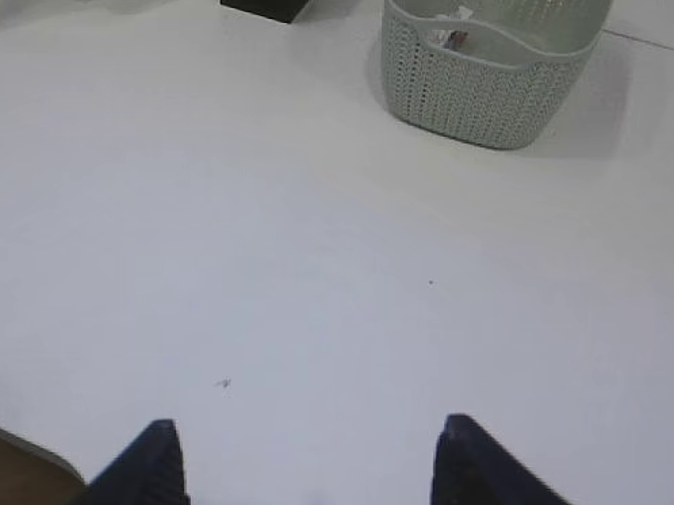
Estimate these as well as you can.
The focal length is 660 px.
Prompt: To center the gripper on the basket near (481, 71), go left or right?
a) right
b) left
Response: a) right

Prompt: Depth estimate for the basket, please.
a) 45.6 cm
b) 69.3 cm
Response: a) 45.6 cm

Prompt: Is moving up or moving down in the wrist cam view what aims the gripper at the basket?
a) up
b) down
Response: a) up

